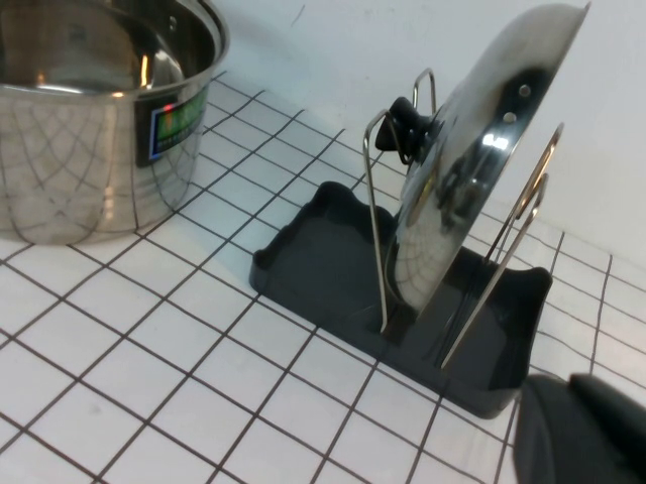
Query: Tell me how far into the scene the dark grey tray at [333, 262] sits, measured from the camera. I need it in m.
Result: Close to 0.500 meters.
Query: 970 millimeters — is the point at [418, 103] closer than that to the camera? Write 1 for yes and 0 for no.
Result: 1
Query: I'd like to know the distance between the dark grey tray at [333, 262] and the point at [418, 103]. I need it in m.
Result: approx 0.216 meters
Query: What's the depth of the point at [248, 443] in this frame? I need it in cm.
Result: About 36.4 centimeters from the camera.
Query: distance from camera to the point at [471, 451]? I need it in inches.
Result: It's 15.9 inches away.
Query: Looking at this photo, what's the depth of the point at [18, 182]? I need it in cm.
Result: 38.4 centimeters.
